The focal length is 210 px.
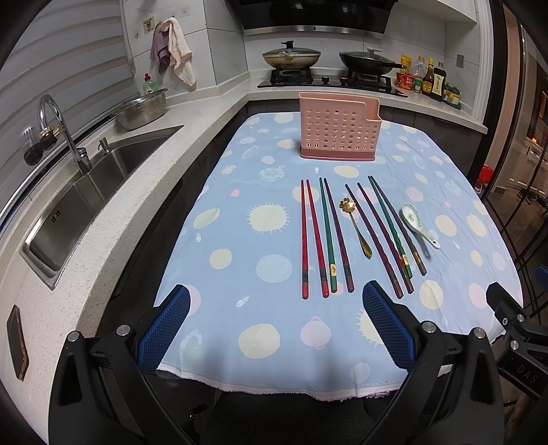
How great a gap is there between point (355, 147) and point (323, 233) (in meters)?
0.247

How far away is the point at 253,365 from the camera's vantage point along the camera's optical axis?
193 mm

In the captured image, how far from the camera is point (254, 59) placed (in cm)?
112.2

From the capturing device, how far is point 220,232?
0.331 meters

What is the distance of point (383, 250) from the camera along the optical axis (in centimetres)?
28.4

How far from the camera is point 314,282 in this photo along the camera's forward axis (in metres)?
0.263

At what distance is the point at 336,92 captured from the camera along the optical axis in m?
0.751

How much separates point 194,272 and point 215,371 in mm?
143

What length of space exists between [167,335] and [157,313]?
0.012m

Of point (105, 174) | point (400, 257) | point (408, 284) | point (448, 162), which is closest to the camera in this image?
point (408, 284)

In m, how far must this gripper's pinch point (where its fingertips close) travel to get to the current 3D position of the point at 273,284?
0.141

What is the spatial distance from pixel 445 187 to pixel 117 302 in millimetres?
697

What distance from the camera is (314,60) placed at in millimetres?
859

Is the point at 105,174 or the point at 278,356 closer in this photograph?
the point at 278,356

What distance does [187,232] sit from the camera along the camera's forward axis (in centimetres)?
33.8

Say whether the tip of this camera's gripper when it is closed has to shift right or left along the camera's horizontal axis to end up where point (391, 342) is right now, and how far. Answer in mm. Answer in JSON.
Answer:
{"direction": "right", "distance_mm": 52}

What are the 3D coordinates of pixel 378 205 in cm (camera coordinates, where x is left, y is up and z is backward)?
(-18.9, 3.0, -35.0)

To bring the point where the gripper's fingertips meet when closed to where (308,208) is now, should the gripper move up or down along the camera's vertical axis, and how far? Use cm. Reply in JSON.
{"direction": "up", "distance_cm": 5.7}

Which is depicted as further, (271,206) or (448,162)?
(448,162)

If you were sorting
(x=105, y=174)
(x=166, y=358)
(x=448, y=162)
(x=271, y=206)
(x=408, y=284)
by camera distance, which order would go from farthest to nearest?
1. (x=105, y=174)
2. (x=448, y=162)
3. (x=271, y=206)
4. (x=408, y=284)
5. (x=166, y=358)

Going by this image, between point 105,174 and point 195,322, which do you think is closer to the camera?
point 195,322

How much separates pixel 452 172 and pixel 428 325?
59.2 cm

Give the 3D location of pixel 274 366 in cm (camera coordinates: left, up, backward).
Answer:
(0.0, -15.8, -19.1)

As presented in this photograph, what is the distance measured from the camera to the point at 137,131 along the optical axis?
65.1 cm

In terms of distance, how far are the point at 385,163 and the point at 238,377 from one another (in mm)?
508

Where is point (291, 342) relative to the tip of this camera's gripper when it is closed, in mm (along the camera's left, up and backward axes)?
(-19, -101, -79)

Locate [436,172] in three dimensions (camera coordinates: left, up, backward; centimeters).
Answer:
(-42.1, 13.1, -42.0)
